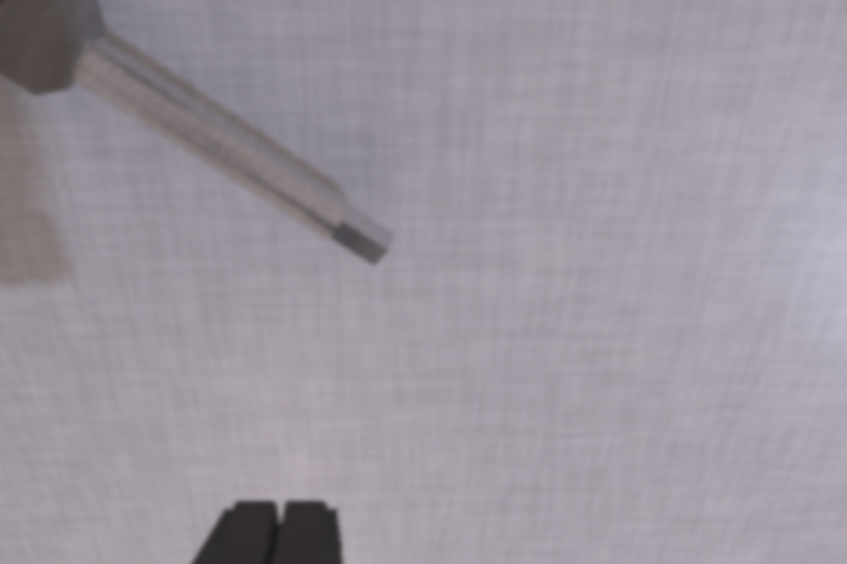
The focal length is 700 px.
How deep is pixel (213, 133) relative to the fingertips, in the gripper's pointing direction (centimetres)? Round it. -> around 3 centimetres
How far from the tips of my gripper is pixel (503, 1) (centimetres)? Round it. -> around 9 centimetres
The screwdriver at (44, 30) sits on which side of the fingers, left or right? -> left
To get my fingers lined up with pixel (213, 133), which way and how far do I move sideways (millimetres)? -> left by 10 millimetres
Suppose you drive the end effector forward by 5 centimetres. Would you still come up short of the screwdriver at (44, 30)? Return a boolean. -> false
